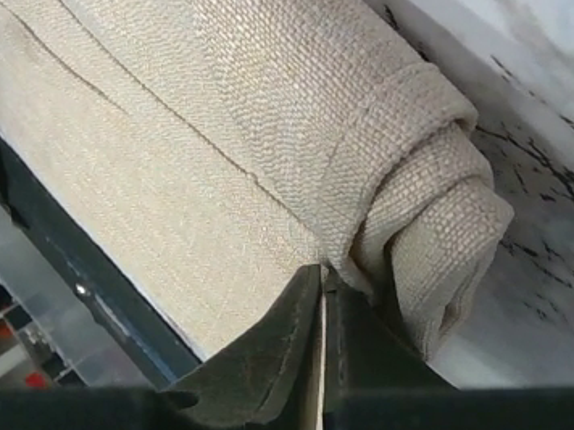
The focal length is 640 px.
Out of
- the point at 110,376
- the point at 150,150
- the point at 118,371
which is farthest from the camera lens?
the point at 110,376

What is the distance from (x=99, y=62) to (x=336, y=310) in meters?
0.11

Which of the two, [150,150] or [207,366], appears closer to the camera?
[207,366]

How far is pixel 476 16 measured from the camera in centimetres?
8.7

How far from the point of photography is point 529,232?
0.335 ft

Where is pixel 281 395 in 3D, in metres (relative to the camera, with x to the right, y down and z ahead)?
(-0.001, 0.022, 0.077)

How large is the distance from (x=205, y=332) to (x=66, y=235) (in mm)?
204

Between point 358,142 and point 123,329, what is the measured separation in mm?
348

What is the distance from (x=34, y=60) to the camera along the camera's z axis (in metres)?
0.22

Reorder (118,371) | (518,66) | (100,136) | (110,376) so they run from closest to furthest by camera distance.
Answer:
(518,66) < (100,136) < (118,371) < (110,376)

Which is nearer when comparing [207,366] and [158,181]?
[207,366]

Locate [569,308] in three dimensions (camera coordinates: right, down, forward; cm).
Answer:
(4.9, 1.6, 10.5)

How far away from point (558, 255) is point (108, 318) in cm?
36.8

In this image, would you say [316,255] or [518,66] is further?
[316,255]

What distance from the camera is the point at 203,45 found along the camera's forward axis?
117 mm

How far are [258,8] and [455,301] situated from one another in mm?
59

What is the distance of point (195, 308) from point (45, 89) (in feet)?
0.30

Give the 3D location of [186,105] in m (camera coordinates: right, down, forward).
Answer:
(-0.024, -0.026, 0.153)

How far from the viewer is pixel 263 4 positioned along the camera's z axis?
0.331 ft

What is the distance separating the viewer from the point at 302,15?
0.322 feet

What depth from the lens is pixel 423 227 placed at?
96 millimetres

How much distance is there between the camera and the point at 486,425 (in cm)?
3.2

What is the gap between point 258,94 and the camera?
10.9cm
